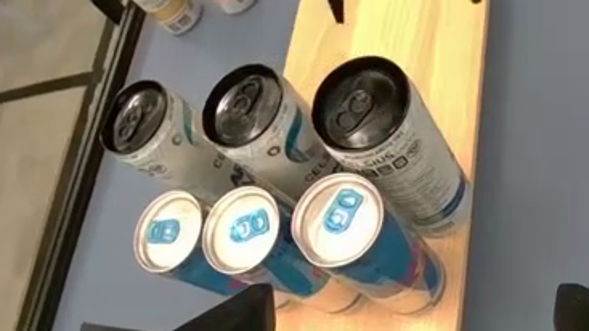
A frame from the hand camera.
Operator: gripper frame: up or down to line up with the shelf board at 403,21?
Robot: up
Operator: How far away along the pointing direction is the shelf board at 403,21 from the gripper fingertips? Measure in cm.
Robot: 39.2
